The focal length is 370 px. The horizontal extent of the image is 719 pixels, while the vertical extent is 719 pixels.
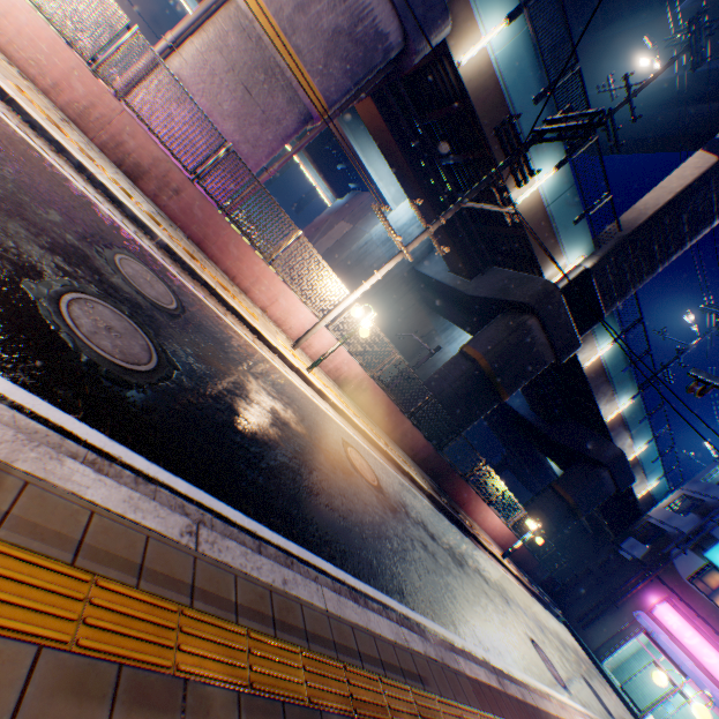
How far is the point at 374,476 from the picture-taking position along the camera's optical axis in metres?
8.82

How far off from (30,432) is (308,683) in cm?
236

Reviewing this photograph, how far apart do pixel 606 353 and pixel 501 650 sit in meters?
16.8

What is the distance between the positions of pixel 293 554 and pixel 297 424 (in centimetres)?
315

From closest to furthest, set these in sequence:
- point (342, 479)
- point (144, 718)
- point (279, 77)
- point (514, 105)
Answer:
point (144, 718), point (342, 479), point (279, 77), point (514, 105)

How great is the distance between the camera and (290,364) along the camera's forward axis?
30.1 feet

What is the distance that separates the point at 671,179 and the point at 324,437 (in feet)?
63.2

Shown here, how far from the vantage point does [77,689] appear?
1431 millimetres

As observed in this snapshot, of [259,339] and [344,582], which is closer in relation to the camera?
[344,582]

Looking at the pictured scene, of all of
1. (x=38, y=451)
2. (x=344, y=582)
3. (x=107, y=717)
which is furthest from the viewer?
(x=344, y=582)

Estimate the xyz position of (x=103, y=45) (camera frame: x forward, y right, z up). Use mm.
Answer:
(7115, -4999, 6123)

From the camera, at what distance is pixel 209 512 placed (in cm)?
308

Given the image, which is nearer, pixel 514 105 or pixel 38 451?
pixel 38 451

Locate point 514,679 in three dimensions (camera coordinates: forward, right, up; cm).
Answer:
(673, 279, -577)

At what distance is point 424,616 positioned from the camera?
534cm

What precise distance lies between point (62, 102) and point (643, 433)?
3085cm

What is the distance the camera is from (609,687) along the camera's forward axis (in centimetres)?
1857

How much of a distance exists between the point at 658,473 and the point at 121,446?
3429 centimetres

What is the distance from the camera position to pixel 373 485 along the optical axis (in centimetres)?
813

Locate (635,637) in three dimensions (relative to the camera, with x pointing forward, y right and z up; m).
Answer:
(21.13, 15.58, -15.72)

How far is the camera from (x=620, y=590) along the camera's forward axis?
22.5m

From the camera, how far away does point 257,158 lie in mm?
10191

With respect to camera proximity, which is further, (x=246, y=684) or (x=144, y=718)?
(x=246, y=684)
